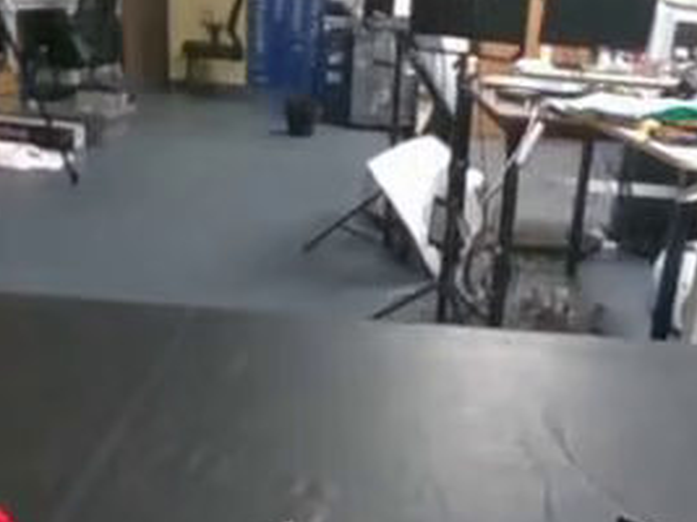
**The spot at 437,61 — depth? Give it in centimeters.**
385.8cm

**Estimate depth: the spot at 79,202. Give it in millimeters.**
4088mm

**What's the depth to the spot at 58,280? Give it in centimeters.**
312.1cm

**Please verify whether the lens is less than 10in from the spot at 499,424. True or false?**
False

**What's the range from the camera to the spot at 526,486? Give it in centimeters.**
45.8cm

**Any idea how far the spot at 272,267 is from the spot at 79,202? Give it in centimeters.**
123.4cm

